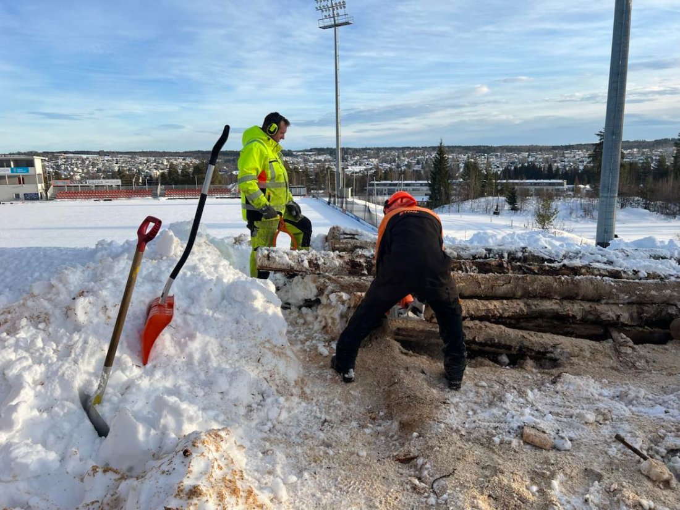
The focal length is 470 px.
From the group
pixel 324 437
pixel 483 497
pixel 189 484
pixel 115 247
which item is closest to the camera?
pixel 189 484

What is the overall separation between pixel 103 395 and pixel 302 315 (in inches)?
86.6

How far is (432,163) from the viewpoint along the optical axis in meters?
52.0

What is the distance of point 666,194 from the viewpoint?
160 feet

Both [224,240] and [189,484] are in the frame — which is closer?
[189,484]

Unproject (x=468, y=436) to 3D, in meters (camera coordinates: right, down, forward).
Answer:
(0.89, 1.25, 3.21)

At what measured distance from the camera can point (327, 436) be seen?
3299 mm

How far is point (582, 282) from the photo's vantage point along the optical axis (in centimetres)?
512

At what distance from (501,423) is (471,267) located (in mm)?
2360

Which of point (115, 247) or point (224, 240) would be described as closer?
point (115, 247)

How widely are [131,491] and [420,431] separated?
1871 millimetres

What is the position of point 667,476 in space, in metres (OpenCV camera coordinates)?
(1.92, 1.30, 2.73)

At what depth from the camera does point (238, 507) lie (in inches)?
88.7

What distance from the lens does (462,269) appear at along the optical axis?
541 centimetres

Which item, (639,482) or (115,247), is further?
(115,247)

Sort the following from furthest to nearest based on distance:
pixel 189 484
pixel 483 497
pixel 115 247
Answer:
pixel 115 247 > pixel 483 497 > pixel 189 484

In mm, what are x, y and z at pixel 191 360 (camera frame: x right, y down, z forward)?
(-1136, 808, 3564)

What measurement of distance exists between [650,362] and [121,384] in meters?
4.61

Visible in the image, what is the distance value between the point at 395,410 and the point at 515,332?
1.77 m

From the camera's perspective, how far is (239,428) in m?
3.16

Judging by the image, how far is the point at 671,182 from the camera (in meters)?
51.1

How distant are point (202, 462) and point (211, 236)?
4.26 metres

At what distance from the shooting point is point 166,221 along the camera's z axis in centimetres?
1827
